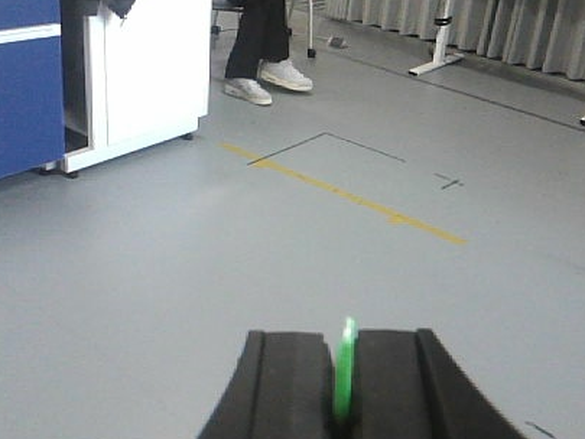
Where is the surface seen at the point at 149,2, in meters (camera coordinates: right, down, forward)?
(-0.484, -0.740, 2.439)

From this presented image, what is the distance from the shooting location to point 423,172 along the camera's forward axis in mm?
2823

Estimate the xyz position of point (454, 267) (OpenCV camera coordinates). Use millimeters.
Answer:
(499, 150, 2182)

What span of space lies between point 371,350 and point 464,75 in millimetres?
4250

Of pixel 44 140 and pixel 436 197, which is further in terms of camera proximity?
pixel 436 197

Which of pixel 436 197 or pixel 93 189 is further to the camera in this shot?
pixel 436 197

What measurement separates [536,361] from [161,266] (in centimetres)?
104.7

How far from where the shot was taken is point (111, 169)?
2.58 m

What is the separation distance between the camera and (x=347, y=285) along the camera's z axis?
6.717ft

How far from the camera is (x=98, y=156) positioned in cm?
253.9

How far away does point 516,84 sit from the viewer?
4.11 meters

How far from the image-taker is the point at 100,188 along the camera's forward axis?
2.44 meters

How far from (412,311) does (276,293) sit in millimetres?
377

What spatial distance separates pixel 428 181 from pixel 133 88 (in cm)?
115.2

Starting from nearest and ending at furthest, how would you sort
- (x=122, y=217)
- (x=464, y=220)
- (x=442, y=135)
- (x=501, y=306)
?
1. (x=501, y=306)
2. (x=122, y=217)
3. (x=464, y=220)
4. (x=442, y=135)

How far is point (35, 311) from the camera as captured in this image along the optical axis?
182.1cm

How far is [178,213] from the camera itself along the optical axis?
2.33 m

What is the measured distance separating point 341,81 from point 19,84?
198.4 cm

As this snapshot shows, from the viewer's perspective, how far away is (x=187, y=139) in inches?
113.50

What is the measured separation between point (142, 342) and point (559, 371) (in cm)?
103.6

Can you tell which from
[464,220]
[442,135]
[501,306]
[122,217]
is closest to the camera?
[501,306]

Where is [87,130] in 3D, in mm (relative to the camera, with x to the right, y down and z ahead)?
(-711, -311, 2527)

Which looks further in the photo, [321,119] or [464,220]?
[321,119]
